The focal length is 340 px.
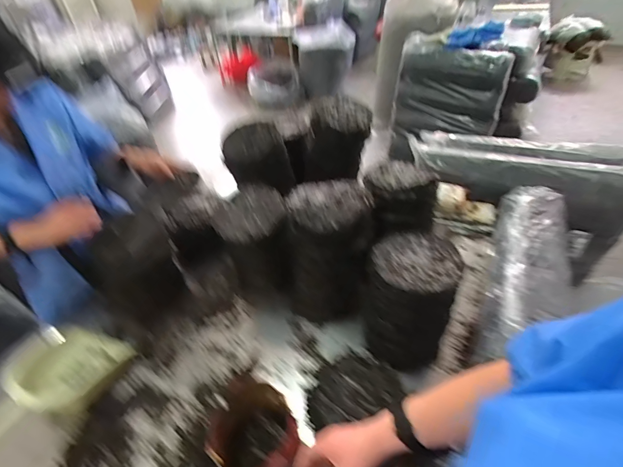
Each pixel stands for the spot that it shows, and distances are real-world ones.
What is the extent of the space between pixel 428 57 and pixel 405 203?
1.85 metres

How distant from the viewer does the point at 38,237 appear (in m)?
0.83

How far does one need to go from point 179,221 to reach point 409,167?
768mm

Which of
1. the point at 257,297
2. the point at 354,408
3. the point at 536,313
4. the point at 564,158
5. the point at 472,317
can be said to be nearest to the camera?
the point at 354,408

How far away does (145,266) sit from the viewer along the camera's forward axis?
1.05 meters

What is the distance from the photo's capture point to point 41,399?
83.2 centimetres

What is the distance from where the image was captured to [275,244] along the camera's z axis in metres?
0.94

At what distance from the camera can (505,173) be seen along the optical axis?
4.012ft

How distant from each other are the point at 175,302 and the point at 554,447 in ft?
3.46

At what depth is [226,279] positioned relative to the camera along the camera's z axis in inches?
43.96

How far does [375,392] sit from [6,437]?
81.9cm

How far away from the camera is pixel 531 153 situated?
1.35 m

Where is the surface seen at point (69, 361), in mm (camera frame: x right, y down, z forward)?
(-661, 351, 925)

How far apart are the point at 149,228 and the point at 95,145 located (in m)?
0.29

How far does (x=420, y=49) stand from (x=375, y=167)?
1.80 meters

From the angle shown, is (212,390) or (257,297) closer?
(212,390)

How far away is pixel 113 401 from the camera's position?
0.85 meters

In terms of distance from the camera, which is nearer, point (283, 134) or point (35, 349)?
point (35, 349)

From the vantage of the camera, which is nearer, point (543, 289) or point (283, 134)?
point (543, 289)

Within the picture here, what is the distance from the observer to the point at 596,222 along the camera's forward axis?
1.24m

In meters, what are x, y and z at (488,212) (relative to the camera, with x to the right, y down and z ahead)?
(0.630, -0.076, 1.209)

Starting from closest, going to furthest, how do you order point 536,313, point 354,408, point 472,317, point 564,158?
point 354,408, point 536,313, point 472,317, point 564,158

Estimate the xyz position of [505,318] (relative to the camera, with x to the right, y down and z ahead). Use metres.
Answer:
(0.460, 0.202, 0.806)
